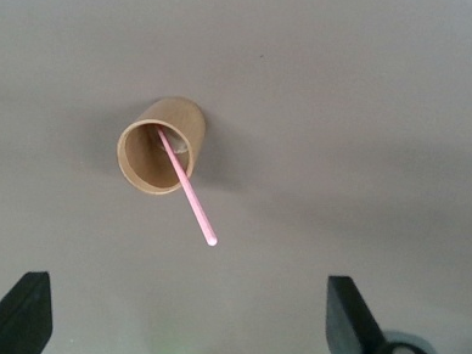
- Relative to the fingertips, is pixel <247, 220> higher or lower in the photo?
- In the photo, pixel <247, 220> appears higher than the fingertips.
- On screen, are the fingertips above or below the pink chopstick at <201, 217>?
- In the 2D image, the fingertips are below the pink chopstick at <201, 217>.
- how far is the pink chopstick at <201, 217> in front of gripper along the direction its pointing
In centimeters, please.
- Around 26.5cm to go.
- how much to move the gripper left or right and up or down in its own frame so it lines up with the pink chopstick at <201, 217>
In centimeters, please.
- The gripper should go 0.8cm left and 6.5cm down.
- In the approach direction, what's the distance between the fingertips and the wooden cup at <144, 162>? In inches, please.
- It's 14.5in.
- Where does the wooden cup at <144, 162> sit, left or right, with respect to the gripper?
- It's left for the wooden cup at <144, 162>.
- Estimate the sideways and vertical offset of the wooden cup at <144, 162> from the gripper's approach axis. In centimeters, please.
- You'd move 7.7cm left and 3.7cm down.
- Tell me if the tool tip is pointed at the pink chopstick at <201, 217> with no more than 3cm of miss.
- No
